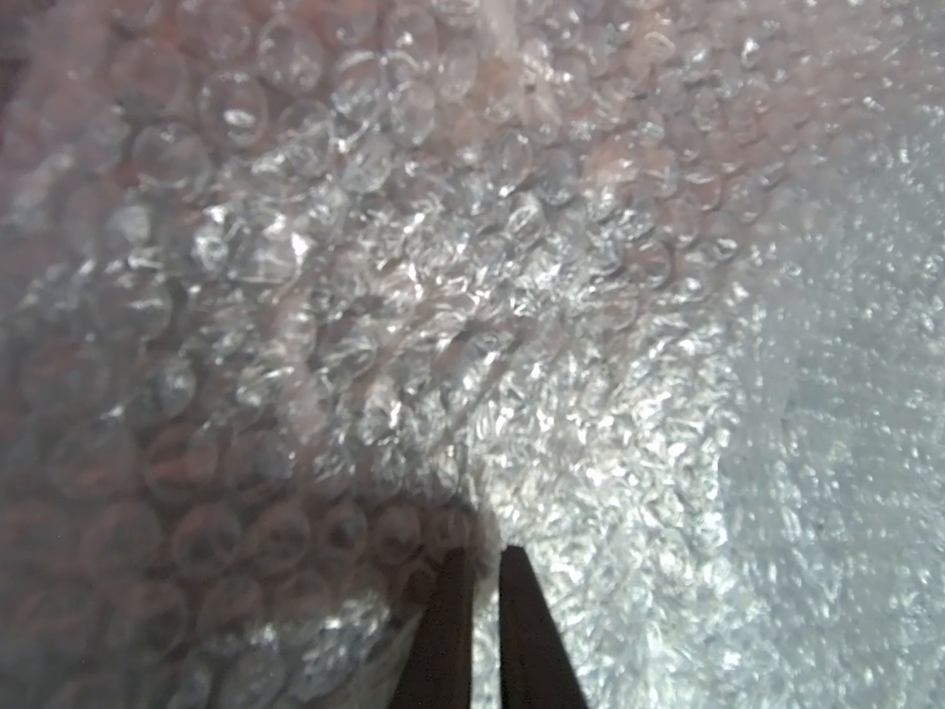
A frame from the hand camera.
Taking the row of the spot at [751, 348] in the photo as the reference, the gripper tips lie below it.
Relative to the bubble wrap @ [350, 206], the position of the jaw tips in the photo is lower.
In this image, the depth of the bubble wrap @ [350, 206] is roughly 9 cm.
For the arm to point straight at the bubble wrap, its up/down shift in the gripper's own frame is 6 cm up.
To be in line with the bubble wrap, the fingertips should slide 2 cm to the left.
